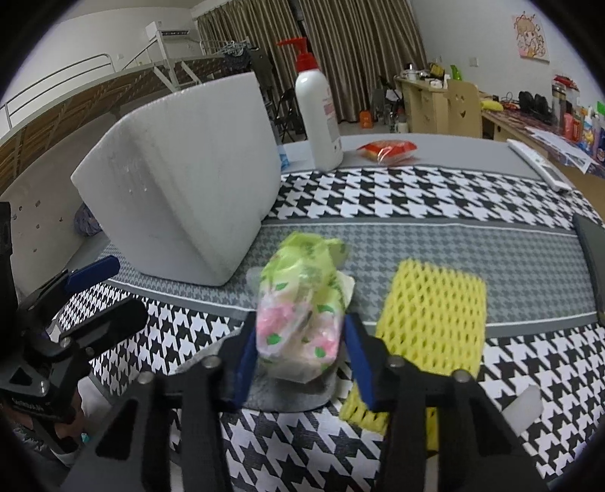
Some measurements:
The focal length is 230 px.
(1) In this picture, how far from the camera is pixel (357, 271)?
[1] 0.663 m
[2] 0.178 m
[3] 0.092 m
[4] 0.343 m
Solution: 2
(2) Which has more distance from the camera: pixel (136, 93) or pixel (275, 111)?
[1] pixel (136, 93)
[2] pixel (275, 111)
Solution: 2
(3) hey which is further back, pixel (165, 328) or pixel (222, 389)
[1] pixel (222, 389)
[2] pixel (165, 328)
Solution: 2
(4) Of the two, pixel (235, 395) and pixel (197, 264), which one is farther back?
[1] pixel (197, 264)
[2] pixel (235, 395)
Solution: 1
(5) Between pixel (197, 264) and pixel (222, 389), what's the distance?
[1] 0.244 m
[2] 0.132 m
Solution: 2
